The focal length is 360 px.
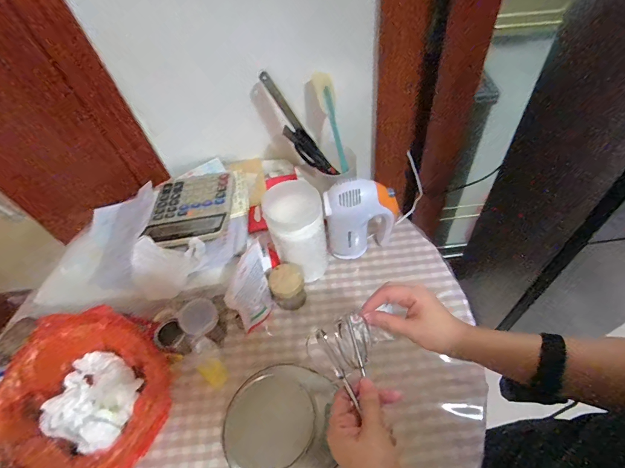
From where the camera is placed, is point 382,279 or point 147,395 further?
point 382,279

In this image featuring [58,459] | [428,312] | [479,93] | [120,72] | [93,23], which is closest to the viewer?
[428,312]

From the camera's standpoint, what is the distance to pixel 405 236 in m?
0.744

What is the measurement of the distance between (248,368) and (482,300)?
1.062m

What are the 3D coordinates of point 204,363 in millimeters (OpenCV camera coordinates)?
(-179, 219, 624)

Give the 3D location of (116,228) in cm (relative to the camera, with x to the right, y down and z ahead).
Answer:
(-40.7, -1.2, 79.8)

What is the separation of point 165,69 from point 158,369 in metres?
0.546

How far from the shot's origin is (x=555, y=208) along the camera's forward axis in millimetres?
991

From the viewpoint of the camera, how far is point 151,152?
32.52 inches

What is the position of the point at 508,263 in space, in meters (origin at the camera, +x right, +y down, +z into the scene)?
(0.708, 0.107, 1.214)

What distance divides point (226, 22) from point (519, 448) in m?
0.810

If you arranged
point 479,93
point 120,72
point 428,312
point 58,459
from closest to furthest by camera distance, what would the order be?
point 428,312 < point 58,459 < point 120,72 < point 479,93

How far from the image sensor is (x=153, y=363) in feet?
1.795

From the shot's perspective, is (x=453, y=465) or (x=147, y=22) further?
(x=147, y=22)

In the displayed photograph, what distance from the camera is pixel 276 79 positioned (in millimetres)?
778

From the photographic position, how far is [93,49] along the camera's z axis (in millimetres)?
654

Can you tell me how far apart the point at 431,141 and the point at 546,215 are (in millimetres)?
424

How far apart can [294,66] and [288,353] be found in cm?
57.9

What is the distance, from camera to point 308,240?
602mm

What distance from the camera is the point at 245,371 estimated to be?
2.055ft

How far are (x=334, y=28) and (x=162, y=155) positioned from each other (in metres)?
0.459

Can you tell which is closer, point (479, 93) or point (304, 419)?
point (304, 419)

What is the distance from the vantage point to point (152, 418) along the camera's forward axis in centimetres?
51.9
